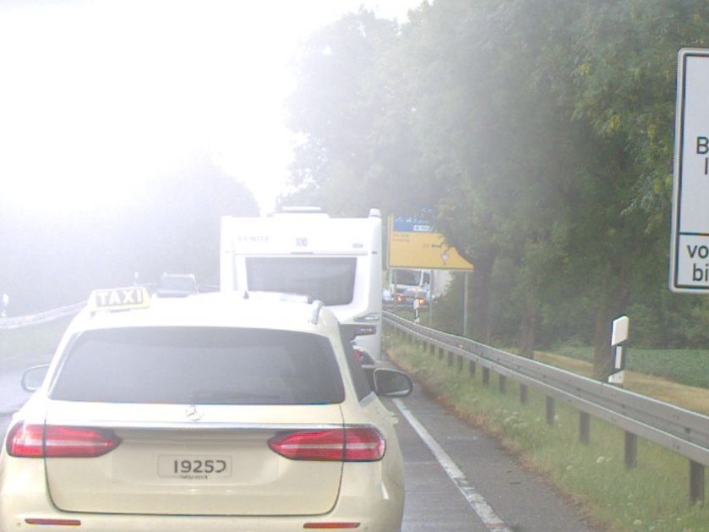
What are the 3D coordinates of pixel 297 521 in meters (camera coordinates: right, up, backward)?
(-0.24, -1.07, -12.18)

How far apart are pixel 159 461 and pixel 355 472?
83 cm

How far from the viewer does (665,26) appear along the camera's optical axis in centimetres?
3259

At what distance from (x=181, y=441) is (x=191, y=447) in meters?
0.12

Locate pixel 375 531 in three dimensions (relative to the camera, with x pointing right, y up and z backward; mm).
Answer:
(88, -1100, -12066)

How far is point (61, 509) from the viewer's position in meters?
12.2

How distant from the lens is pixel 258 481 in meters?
12.1

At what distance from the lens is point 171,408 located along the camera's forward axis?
12.1 metres

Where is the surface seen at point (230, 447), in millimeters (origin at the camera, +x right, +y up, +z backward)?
(-523, -759, -12173)

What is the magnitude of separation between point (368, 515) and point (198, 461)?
756 millimetres

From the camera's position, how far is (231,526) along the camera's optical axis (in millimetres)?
12123

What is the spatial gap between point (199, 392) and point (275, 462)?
45 centimetres

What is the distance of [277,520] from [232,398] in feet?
1.78

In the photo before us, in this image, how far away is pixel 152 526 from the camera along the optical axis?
1212cm

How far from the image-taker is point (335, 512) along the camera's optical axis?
1218 centimetres

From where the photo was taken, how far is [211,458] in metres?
12.2

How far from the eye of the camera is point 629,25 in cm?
3157
